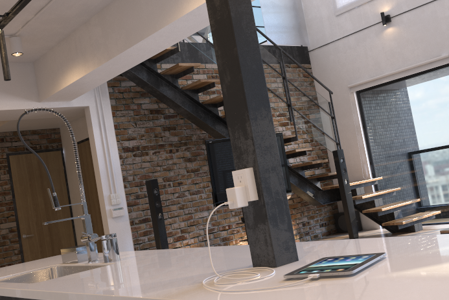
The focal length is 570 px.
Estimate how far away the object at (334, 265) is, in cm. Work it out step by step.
Endpoints: (284, 277), (385, 253)
True size ≈ 26.2 cm
Apparent size = √((385 − 284)² + (277 − 253)²) = 104 px
Distance from the camera = focal length × true size / apparent size = 570 × 26.2 / 104 = 143.6 cm
